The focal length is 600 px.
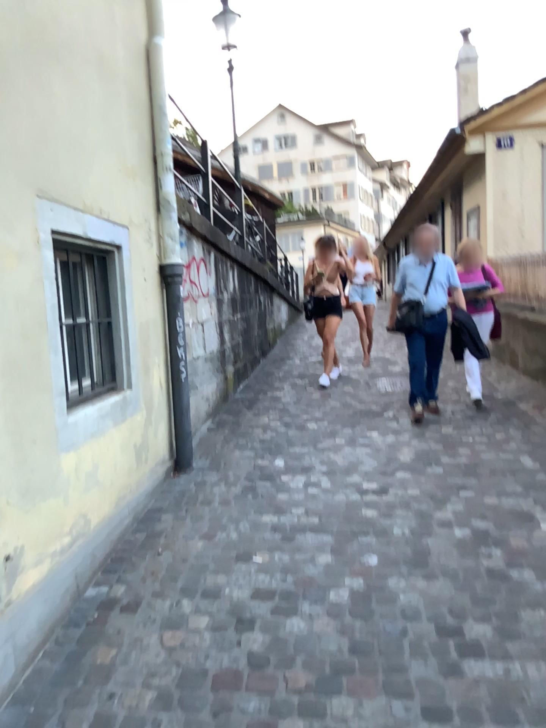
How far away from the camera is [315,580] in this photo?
2539 millimetres

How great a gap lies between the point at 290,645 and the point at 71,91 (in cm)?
246

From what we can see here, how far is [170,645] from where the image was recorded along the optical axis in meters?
2.15

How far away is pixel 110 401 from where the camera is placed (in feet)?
9.99

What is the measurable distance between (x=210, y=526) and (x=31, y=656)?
110 centimetres

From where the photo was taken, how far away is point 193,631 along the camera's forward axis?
7.29ft

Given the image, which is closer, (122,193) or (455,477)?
(122,193)

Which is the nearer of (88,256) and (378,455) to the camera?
(88,256)

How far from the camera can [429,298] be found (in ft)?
16.2

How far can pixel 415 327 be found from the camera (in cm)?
491

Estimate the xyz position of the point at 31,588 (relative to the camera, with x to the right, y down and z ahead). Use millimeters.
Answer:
(-860, 831, 2156)

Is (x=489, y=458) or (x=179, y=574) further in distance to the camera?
(x=489, y=458)

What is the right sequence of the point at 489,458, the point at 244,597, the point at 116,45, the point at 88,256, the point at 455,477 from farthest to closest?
the point at 489,458
the point at 455,477
the point at 116,45
the point at 88,256
the point at 244,597

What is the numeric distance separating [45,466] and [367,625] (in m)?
1.33

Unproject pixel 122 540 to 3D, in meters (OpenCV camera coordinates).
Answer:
(-0.73, 0.91, 2.96)

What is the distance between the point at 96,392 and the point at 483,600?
6.45 feet

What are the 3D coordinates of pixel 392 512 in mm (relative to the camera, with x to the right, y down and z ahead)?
(633, 819, 3168)

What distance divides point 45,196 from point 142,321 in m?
1.25

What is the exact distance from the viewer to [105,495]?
2.89 metres

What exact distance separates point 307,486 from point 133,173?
2078mm

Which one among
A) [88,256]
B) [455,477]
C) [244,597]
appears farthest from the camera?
[455,477]

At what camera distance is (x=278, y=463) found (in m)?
3.96

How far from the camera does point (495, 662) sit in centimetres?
201
